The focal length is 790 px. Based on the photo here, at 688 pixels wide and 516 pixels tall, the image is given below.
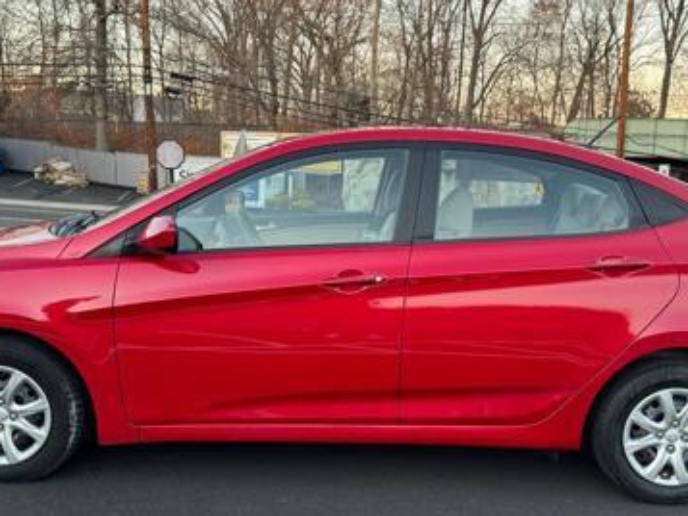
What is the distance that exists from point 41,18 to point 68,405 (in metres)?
50.2

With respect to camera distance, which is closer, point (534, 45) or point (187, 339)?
point (187, 339)

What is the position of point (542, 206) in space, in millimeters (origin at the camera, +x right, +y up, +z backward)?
(912, 232, -3629)

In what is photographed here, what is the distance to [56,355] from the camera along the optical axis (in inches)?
140

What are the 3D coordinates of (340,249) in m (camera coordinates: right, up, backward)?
(-0.02, 0.04, -3.49)

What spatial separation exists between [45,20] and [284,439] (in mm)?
50341

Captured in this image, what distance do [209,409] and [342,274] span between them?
2.84 ft

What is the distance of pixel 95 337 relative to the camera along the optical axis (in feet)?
11.4

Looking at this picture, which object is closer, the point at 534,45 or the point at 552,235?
the point at 552,235

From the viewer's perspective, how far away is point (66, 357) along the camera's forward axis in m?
3.49

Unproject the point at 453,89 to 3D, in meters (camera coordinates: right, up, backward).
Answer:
(6.71, 10.24, -48.62)

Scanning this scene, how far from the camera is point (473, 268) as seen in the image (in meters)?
3.46

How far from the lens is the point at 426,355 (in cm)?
346

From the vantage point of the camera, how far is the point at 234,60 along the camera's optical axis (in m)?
46.7

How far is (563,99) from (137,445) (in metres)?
50.9

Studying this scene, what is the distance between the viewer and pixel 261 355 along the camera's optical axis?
3.46 meters

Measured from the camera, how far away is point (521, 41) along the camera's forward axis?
161ft

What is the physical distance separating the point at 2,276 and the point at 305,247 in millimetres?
1348

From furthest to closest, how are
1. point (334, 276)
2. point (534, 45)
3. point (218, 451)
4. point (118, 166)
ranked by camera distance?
point (534, 45) > point (118, 166) > point (218, 451) > point (334, 276)

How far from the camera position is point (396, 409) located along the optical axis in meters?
3.54

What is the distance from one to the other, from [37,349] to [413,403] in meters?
1.71

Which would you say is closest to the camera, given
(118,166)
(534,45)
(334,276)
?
(334,276)

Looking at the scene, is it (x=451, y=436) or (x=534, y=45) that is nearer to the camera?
(x=451, y=436)
